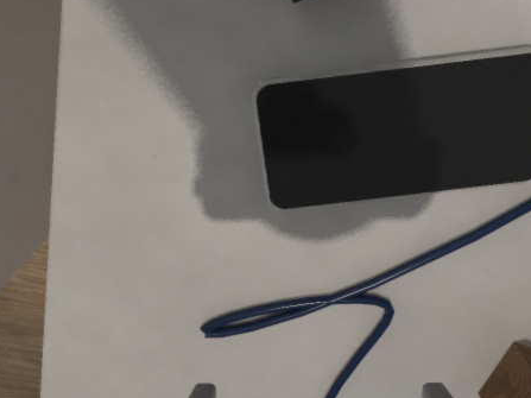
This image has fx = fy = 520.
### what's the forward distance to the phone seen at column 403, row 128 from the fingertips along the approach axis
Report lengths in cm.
12.0 centimeters.

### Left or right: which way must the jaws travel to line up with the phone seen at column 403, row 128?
Right.

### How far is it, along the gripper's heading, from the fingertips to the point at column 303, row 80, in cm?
11.9 centimeters.

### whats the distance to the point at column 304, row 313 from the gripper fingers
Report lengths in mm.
134 millimeters.

